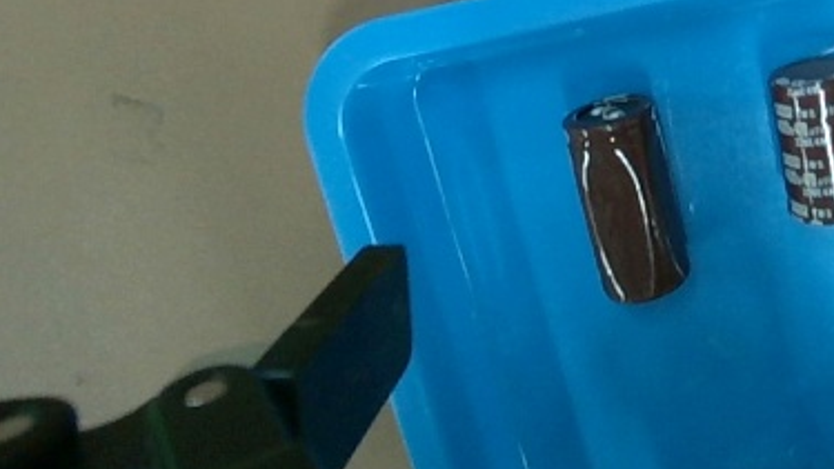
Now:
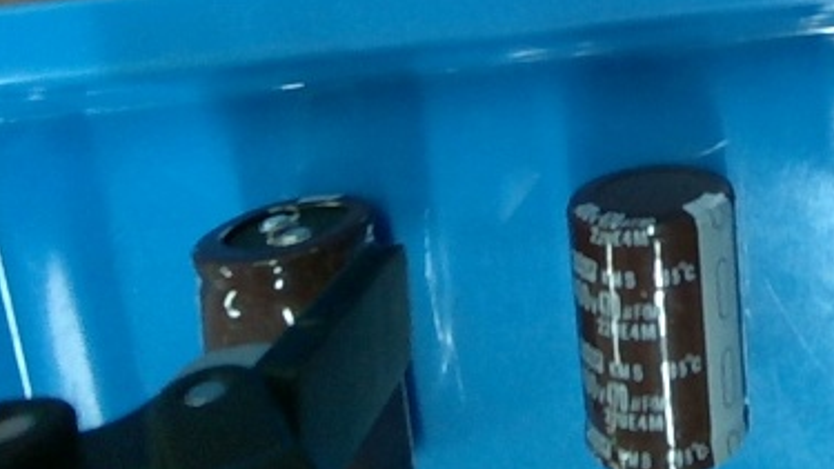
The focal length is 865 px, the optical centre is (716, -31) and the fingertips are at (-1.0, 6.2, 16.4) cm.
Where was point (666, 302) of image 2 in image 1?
[830, 124]
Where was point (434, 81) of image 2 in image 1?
[675, 22]
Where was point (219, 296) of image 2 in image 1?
[581, 146]
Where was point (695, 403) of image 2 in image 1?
out of view
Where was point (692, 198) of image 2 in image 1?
out of view
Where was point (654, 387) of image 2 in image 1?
[828, 172]
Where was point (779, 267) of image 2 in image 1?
out of view
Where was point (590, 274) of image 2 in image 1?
[787, 114]
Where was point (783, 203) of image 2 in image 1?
out of view
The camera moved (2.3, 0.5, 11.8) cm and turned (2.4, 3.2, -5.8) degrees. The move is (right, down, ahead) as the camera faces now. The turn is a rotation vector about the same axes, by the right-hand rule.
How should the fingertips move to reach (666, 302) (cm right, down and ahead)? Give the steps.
Same point in image 1: (830, 124)
Lens distortion: small
Without the rotation = (830, 124) rotated by (-2.4, -3.2, 5.8) degrees = (764, 169)
Disparity in y = 169 - 302 = -133 px
Pixels from centre = 169 - (-31) = 200 px
Depth = (focal length * move down - pixels from centre * move ahead) / disparity = (865 * 0.5 - 200 * 11.8) / (-133) = (432.5 - 2360) / (-133) = -1927.5 / (-133) = 14.5 cm
Right of the camera = (x - centre x) * depth / focal length = (666 - 716) * 14.5 / 865 = -0.8 cm
Down from the camera = (y - centre y) * depth / focal length = (302 - (-31)) * 14.5 / 865 = 5.6 cm
Offset = (right, down, depth) - fingertips = (-0.8, 5.6, 14.5) - (-1.0, 6.2, 16.4) = (0.2, -0.6, -1.9) cm
If I closed now, would that point be between the fingertips? yes
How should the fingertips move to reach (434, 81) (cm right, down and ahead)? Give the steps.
Same point in image 1: (675, 22)
Lens distortion: small
Without the rotation = (675, 22) rotated by (-2.4, -3.2, 5.8) degrees = (619, 52)
Disparity in x = 619 - 434 = 185 px
Pixels from centre = 619 - 716 = -97 px
Depth = (focal length * move right - pixels from centre * move ahead) / disparity = (865 * 2.3 - (-97) * 11.8) / 185 = (1989.5 - (-1144.6)) / 185 = 3134.1 / 185 = 16.9 cm
Right of the camera = (x - centre x) * depth / focal length = (434 - 716) * 16.9 / 865 = -5.5 cm
Down from the camera = (y - centre y) * depth / focal length = (81 - (-31)) * 16.9 / 865 = 2.2 cm
Offset = (right, down, depth) - fingertips = (-5.5, 2.2, 16.9) - (-1.0, 6.2, 16.4) = (-4.5, -4.0, 0.5) cm
If I closed now, would that point be between the fingertips? no
